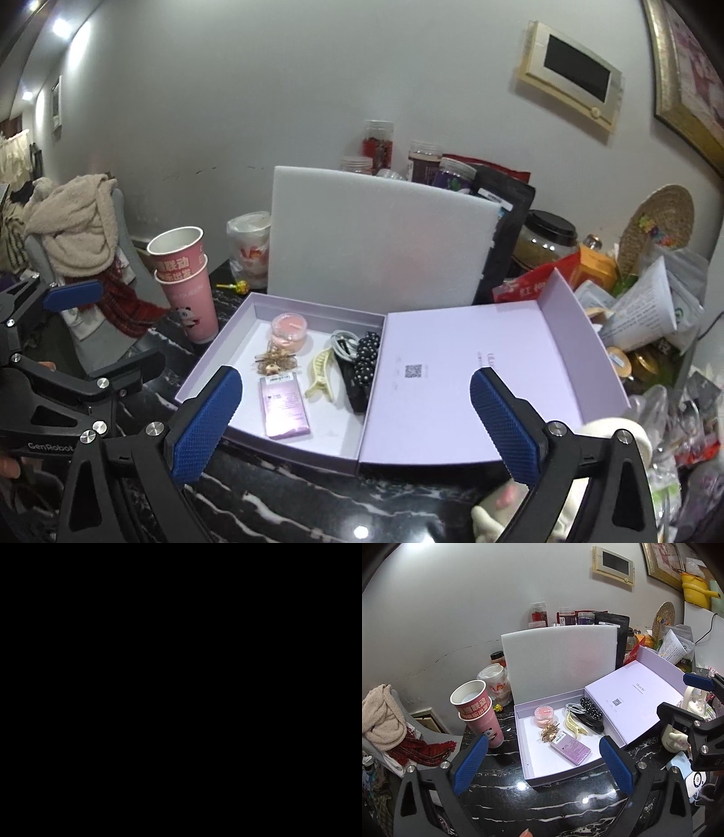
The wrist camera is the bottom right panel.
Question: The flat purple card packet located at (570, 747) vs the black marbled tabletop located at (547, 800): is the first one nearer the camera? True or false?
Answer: false

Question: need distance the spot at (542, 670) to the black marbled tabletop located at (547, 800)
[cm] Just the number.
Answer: 34.5

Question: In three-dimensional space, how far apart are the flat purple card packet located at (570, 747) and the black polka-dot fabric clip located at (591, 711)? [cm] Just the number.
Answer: 11.0

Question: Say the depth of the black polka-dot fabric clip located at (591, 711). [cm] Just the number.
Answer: 34.9

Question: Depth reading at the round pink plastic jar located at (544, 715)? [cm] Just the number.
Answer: 38.0

